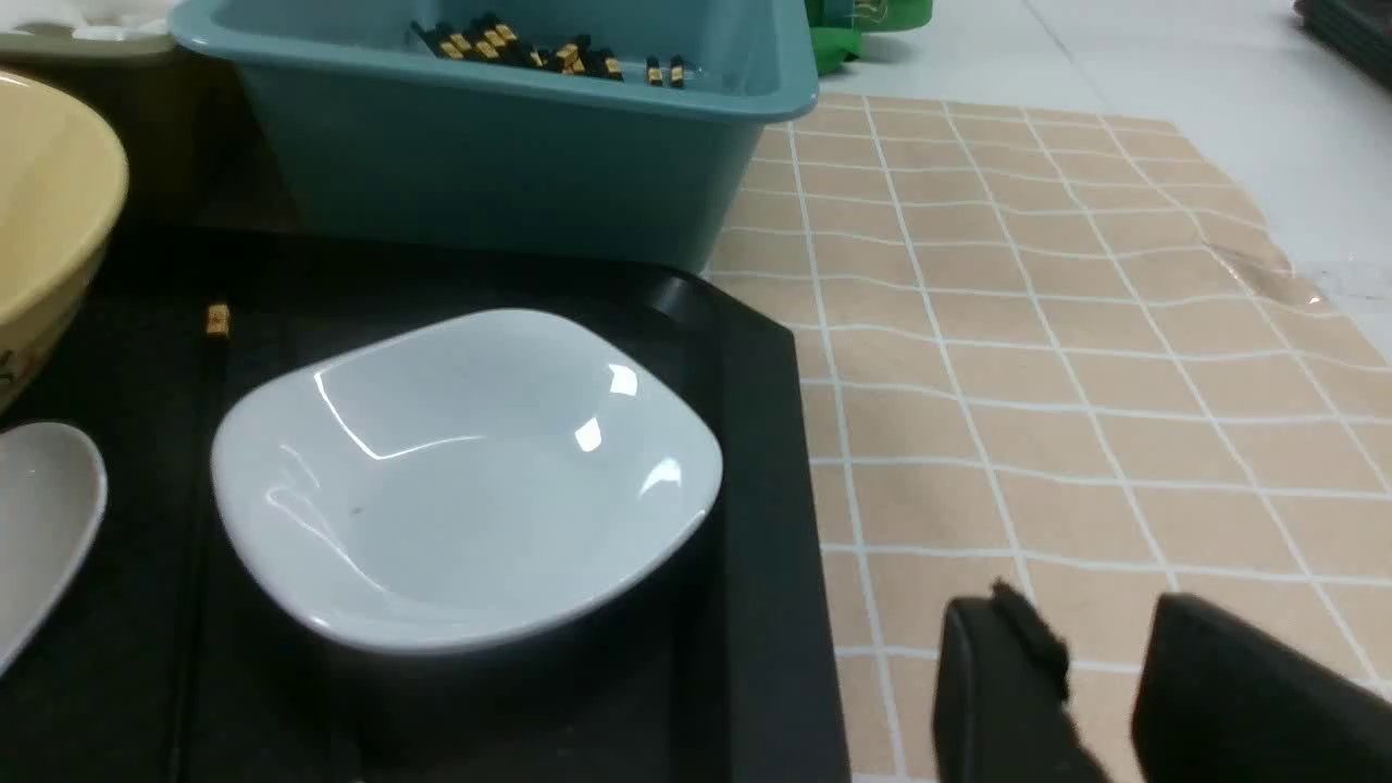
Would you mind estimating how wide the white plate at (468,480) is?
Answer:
around 4.9 in
